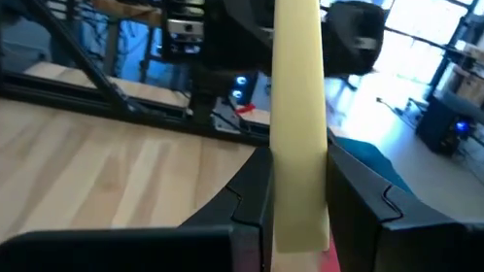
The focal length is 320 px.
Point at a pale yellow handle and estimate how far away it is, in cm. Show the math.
Location: (297, 79)
Endpoints: (271, 95), (323, 93)
Size in the image = √((323 − 271)² + (95 − 93)²) = 52 px
Real size ≈ 1.8 cm
Distance from the camera = focal length × real size ÷ size in the image = 320 × 1.8 ÷ 52 = 11.1 cm
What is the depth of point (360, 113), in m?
3.778
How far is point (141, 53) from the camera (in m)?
2.476
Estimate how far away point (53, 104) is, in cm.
55.9
